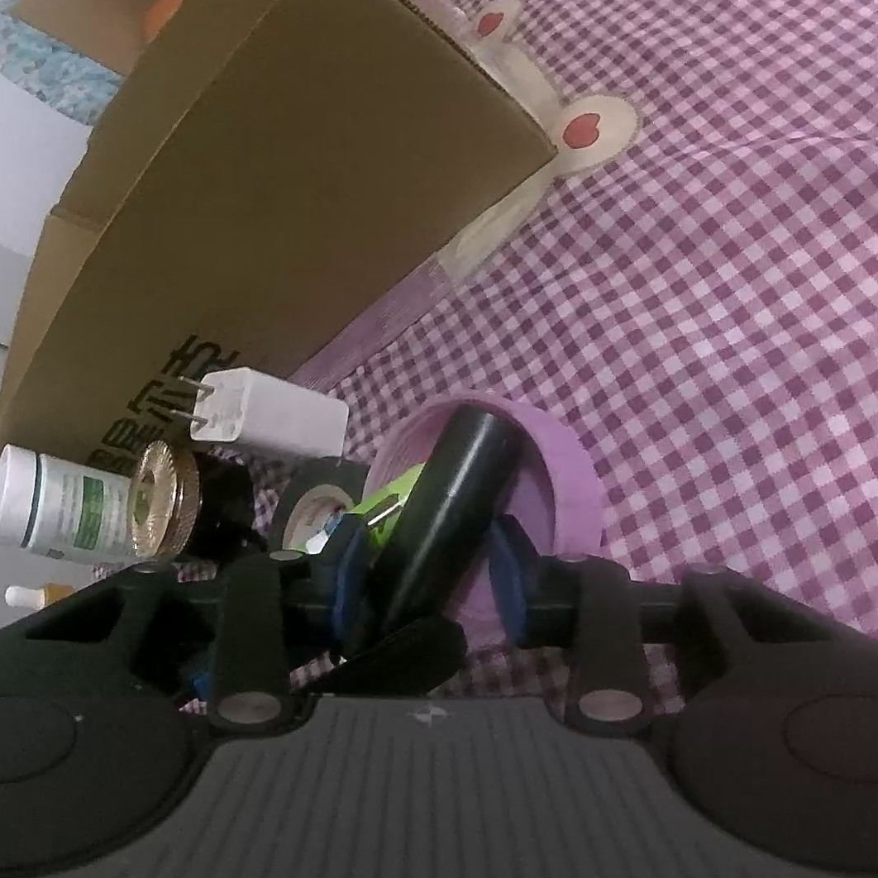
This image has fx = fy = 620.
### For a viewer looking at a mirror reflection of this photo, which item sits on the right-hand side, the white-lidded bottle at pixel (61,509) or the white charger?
The white-lidded bottle

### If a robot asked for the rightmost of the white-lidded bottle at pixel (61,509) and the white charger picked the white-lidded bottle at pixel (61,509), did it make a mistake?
Yes

